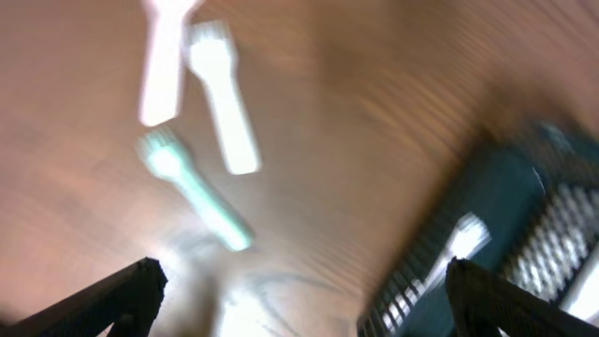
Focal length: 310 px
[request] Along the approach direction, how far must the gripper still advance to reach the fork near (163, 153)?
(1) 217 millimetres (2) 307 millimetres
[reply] 1
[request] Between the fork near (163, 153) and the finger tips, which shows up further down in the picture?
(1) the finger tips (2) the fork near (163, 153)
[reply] 1
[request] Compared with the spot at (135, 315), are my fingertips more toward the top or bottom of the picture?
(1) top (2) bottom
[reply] 1
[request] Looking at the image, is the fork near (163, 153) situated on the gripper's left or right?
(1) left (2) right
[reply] 1
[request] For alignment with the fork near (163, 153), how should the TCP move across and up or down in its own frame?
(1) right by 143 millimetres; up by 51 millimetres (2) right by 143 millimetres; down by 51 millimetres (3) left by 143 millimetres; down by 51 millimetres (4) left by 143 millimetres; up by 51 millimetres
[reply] 3
